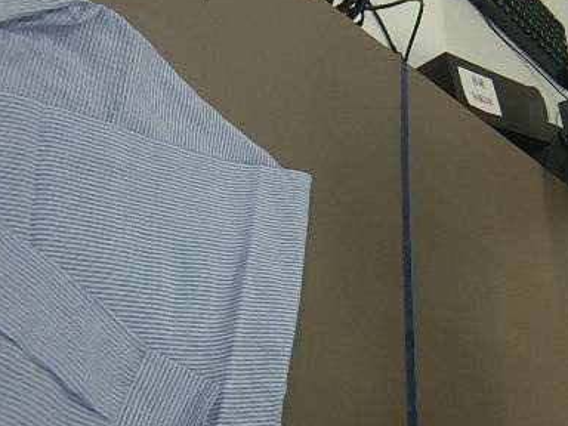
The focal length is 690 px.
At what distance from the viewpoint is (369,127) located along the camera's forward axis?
0.57 meters

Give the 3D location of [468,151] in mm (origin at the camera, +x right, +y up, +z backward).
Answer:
(178, 59, -674)

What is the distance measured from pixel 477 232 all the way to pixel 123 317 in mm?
392

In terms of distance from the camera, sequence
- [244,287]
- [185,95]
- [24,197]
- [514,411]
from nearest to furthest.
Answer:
1. [24,197]
2. [244,287]
3. [185,95]
4. [514,411]

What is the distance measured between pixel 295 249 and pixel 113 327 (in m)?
0.14

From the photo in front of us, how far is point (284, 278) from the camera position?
42.2 cm

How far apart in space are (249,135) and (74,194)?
0.486 feet

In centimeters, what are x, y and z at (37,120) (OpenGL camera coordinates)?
(-12.4, 4.7, -34.6)

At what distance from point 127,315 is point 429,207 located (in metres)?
0.33

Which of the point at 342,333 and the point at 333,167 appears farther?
the point at 333,167

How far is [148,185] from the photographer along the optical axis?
1.254 feet

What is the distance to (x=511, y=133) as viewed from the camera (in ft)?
2.83

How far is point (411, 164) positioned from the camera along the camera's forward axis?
59.4cm

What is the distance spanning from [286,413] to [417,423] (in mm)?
129

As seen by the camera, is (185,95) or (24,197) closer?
(24,197)

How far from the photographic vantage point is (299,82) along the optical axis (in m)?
0.52

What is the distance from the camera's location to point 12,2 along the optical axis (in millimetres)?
355

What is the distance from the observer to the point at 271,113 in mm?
485

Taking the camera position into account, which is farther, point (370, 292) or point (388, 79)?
point (388, 79)

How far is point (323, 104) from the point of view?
0.53m

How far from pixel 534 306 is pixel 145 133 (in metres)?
0.44

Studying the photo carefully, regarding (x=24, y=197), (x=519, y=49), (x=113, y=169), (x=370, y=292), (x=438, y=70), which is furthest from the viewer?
(x=519, y=49)

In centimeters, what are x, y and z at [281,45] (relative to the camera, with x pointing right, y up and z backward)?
(-0.2, 12.5, -52.0)
